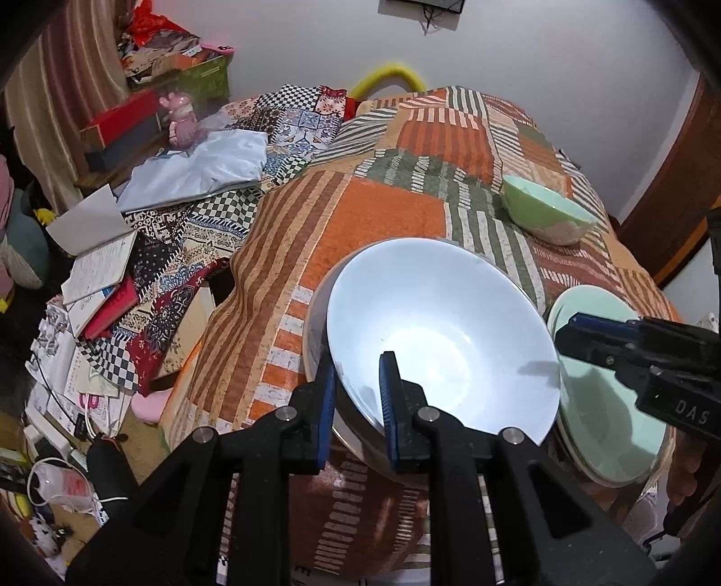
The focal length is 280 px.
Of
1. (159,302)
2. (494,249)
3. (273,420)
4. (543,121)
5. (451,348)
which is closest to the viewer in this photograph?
(273,420)

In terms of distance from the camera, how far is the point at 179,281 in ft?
1.482

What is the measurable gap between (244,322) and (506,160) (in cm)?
51.0

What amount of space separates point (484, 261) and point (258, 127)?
0.920 m

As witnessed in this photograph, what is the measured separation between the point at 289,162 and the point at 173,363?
535 mm

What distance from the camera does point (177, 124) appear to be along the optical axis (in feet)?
2.053

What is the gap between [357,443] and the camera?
102mm

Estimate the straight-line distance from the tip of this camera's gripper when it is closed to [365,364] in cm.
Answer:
2.0

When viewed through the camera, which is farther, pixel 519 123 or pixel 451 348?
pixel 519 123

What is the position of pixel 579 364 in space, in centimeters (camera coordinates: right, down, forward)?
(16.7, 5.6, 15.8)

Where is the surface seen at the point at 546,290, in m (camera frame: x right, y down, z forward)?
(0.178, -0.001, 0.224)

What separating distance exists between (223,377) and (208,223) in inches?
17.87

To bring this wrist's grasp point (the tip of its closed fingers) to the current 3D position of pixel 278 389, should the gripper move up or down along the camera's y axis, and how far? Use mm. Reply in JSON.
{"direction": "down", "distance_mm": 23}

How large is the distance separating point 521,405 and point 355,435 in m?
0.102

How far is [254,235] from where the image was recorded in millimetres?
286

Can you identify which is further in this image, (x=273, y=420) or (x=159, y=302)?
(x=159, y=302)

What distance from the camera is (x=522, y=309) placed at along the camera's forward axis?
16.7cm

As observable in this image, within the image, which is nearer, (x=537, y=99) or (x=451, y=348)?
(x=451, y=348)

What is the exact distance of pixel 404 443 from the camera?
0.069 m

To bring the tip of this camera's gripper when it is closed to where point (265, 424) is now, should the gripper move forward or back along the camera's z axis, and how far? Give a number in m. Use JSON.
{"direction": "back", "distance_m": 0.059}

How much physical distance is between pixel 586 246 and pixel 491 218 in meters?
0.166

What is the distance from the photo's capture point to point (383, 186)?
12.19 inches

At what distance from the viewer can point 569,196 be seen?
16.72 inches

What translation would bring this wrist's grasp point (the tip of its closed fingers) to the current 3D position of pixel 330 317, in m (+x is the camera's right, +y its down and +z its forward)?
(-0.014, -0.023, -0.009)

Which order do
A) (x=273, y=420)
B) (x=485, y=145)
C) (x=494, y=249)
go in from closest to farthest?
(x=273, y=420)
(x=494, y=249)
(x=485, y=145)

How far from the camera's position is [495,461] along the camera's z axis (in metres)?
0.061

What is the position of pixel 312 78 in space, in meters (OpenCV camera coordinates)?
(-0.279, -1.221, 1.229)
